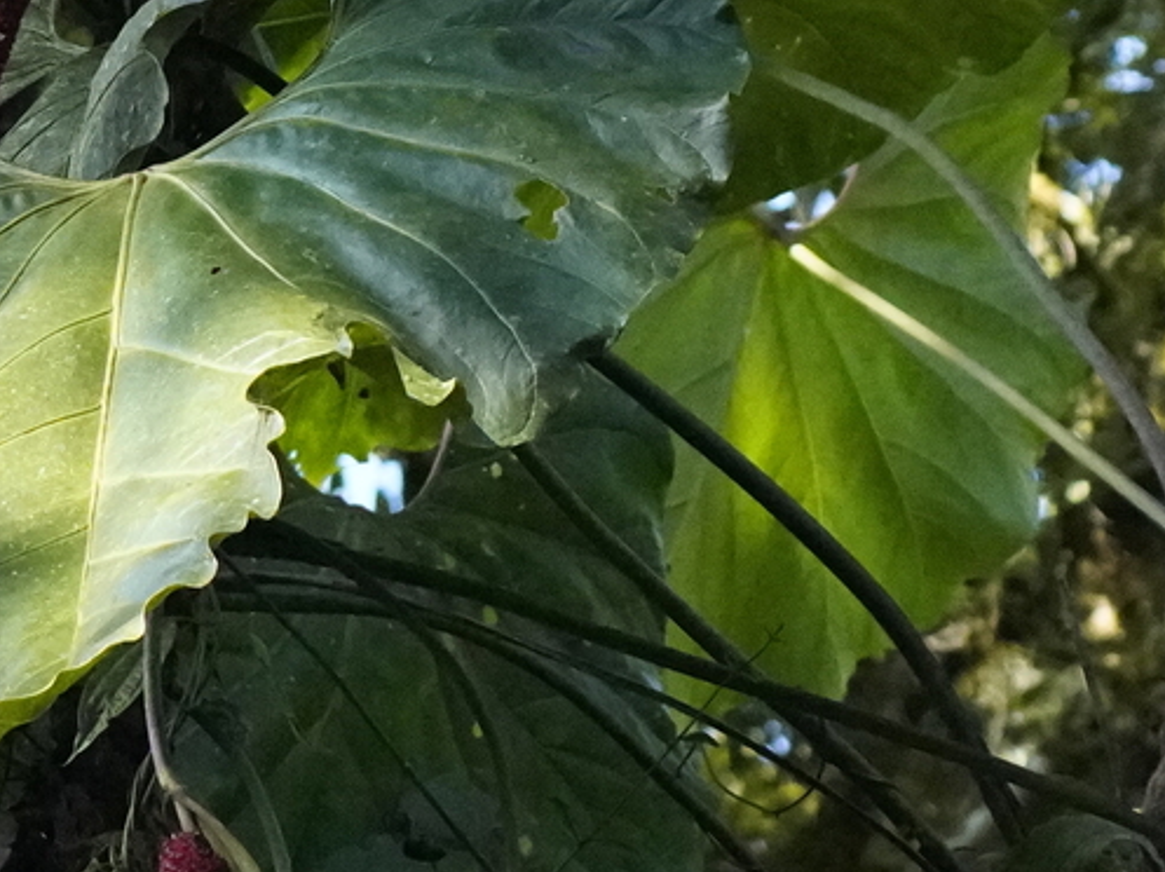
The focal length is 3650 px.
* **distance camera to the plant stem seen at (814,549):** 1.48 m.
